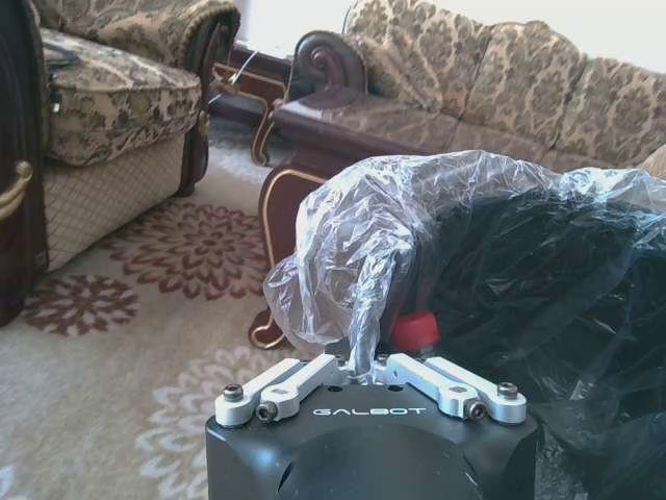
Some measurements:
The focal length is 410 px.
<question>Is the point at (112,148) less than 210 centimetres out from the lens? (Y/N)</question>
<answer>Y.</answer>
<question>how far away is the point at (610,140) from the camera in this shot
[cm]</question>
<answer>Around 214.0 centimetres.</answer>
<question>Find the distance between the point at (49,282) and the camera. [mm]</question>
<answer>Around 886 millimetres.</answer>
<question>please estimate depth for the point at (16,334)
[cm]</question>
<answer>Around 74.4 centimetres.</answer>
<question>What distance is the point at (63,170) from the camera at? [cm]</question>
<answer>Around 78.9 centimetres.</answer>
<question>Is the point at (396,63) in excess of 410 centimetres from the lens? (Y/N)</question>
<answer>N.</answer>
